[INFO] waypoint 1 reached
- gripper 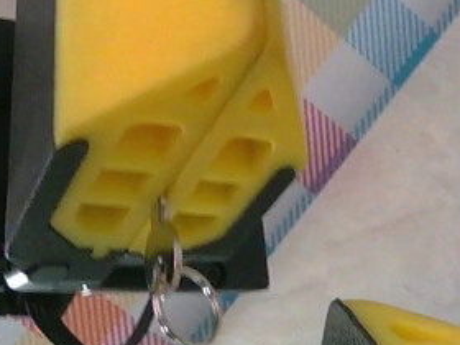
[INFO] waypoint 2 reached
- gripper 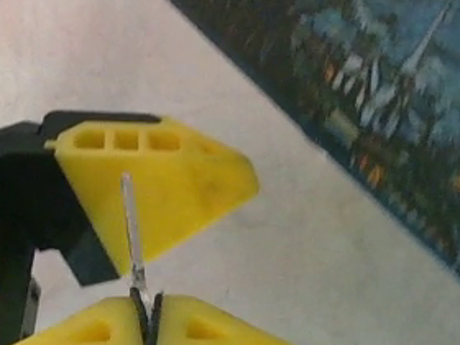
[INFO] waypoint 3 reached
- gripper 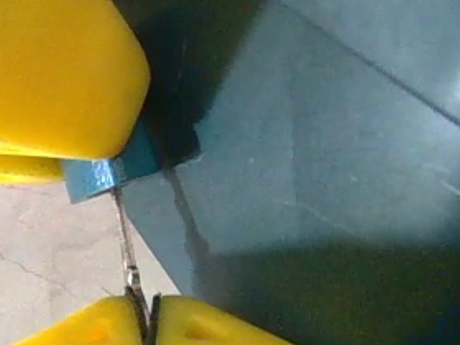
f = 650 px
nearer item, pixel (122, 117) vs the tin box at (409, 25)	The tin box at (409, 25)
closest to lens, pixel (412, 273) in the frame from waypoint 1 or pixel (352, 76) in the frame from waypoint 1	Pixel (412, 273) in the frame from waypoint 1
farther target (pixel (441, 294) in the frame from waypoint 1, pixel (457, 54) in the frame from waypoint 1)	Pixel (457, 54) in the frame from waypoint 1
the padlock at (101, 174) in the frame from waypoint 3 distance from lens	3.8 inches
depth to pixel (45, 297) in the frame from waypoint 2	15.1 inches
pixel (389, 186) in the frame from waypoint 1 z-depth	26.8 inches
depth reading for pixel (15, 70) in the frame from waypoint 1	5.2 inches
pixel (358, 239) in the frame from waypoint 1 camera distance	26.1 inches
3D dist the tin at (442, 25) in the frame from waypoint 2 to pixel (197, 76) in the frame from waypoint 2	6.9 inches
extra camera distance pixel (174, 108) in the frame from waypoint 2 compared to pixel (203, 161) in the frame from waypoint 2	3.9 inches
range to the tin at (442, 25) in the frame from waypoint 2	4.8 inches
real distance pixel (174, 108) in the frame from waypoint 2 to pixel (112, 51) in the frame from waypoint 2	2.6 inches
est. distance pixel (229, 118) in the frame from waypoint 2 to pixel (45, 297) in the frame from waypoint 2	7.2 inches
